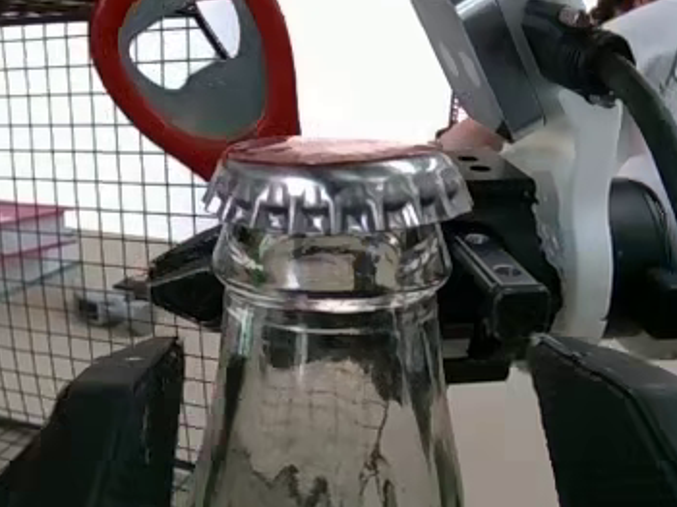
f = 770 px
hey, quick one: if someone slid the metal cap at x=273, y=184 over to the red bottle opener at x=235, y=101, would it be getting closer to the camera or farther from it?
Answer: farther
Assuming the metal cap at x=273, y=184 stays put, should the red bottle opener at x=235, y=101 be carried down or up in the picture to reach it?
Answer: down
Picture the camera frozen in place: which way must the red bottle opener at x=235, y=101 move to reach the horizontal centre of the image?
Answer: right
